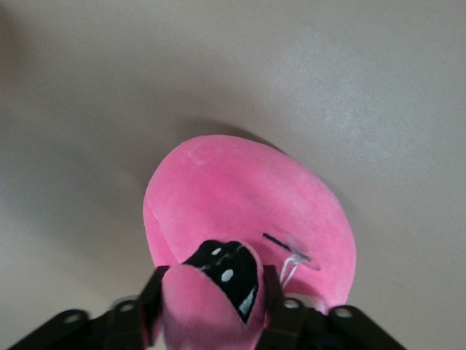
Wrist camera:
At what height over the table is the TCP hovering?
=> 0.133 meters.
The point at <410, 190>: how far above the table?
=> 0.000 meters.
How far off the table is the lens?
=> 0.271 meters.
